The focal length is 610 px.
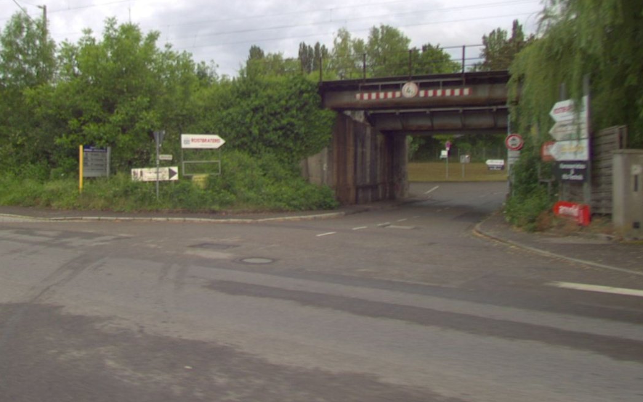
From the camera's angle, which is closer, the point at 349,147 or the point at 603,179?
the point at 603,179

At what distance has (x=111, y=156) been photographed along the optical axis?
21.2m

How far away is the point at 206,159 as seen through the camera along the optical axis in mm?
24406

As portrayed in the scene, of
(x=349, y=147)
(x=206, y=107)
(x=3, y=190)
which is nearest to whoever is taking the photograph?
(x=3, y=190)

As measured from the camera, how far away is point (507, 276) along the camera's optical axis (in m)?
8.52

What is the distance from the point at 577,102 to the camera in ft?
49.0

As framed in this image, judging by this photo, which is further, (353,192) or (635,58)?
(353,192)

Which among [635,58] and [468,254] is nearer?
[468,254]

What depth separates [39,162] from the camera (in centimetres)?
2279

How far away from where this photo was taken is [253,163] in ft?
80.0

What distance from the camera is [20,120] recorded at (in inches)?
878

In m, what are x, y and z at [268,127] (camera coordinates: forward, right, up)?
(26.60, -2.34, 3.06)

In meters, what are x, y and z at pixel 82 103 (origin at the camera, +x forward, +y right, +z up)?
(21.35, -8.74, 3.43)

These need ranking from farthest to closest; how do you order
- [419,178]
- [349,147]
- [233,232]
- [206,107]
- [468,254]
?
[419,178]
[349,147]
[206,107]
[233,232]
[468,254]

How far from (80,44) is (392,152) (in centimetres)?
2260

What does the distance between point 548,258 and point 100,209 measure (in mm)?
13568

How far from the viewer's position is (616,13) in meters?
11.7

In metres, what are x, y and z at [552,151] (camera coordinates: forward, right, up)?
(17.52, 5.94, 1.30)

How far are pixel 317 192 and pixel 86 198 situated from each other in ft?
33.8

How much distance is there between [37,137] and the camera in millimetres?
23541

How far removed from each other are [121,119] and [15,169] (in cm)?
561

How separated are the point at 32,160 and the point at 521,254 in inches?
733

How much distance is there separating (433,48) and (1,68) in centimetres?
5659
